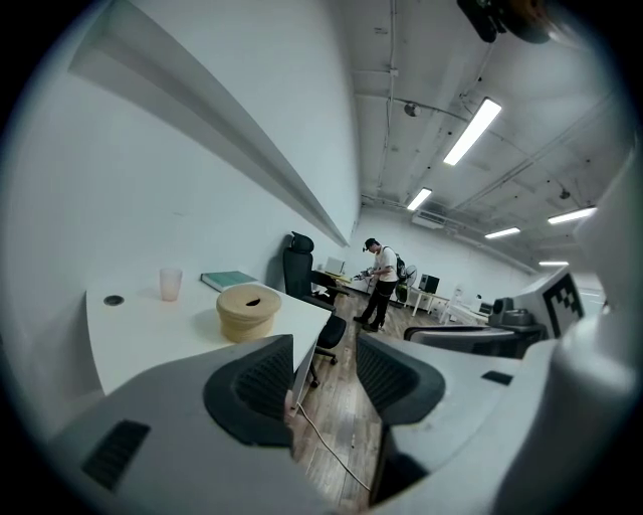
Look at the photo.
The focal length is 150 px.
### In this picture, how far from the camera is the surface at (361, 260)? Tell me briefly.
The surface at (361, 260) lies at roughly 509.2 centimetres from the camera.

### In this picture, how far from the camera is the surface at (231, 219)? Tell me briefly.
The surface at (231, 219) lies at roughly 72.5 centimetres from the camera.

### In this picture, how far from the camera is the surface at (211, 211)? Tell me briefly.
The surface at (211, 211) lies at roughly 59.4 centimetres from the camera.

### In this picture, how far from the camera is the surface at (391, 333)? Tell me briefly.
The surface at (391, 333) lies at roughly 242.7 centimetres from the camera.

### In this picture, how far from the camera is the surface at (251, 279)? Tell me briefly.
The surface at (251, 279) lies at roughly 80.8 centimetres from the camera.

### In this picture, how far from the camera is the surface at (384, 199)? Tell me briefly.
The surface at (384, 199) lies at roughly 463.0 centimetres from the camera.

